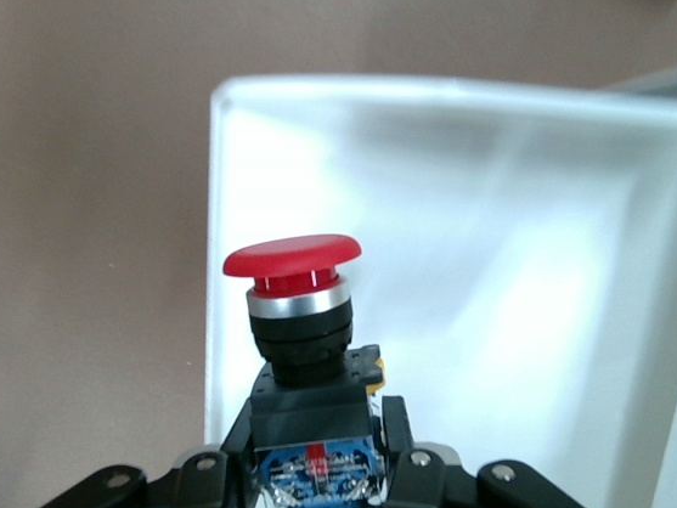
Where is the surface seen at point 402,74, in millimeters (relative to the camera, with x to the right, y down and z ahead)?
(44, -123, 320)

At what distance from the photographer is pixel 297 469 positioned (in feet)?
0.43

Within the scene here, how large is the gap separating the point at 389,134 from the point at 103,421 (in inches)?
12.72

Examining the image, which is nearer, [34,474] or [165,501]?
[165,501]

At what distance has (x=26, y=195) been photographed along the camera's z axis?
0.34m

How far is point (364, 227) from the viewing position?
29.2cm

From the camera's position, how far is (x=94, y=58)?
320 millimetres

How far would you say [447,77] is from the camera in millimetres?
320

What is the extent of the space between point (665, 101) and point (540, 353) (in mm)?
194

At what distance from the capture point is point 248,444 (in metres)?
0.13

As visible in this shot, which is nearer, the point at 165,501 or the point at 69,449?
the point at 165,501

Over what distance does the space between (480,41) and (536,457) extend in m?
0.28

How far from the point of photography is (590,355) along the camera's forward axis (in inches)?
11.57

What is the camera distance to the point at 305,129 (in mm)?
290

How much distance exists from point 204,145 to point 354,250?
22.9 centimetres

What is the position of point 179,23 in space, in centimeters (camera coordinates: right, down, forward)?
(-10.6, -15.4, 31.4)

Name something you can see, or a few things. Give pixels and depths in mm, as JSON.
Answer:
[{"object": "red cap", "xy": [295, 259], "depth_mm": 130}]

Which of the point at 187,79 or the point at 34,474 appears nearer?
the point at 187,79
